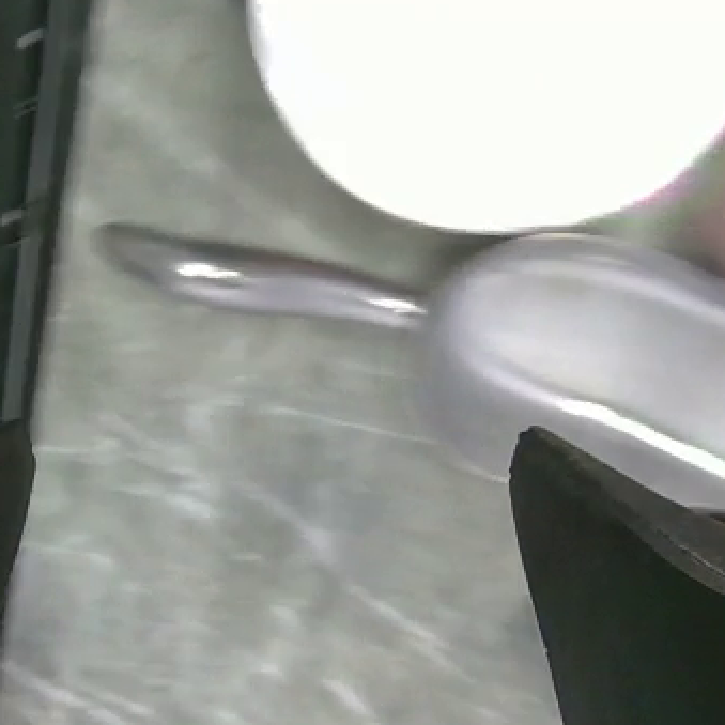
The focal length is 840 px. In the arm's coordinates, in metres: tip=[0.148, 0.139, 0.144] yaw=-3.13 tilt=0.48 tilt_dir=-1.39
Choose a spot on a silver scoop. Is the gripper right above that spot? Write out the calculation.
Silver scoop: pixel (599, 341)
Spot straight below the gripper: (312, 260)
Offset right in the picture ≈ 0.094 m
Offset up in the picture ≈ -0.034 m
Picture right, in the arm's axes = (cos(yaw), sin(yaw)) = (cos(-3.13), sin(-3.13)) = (-1.000, -0.012)
Picture up, in the arm's axes = (-sin(yaw), cos(yaw)) = (0.012, -1.000)
Move = offset right * picture right + offset up * picture up = 0.094 * (-1.000, -0.012) + (-0.034) * (0.012, -1.000) = (-0.094, 0.033) m
New position = tip + move = (0.148, 0.139) + (-0.094, 0.033) = (0.054, 0.172) m
Length of the move = sqrt((-0.094)^2 + 0.033^2) = 0.100 m
Lined up (within 0.02 m)? 0.100 >= 0.02, so no
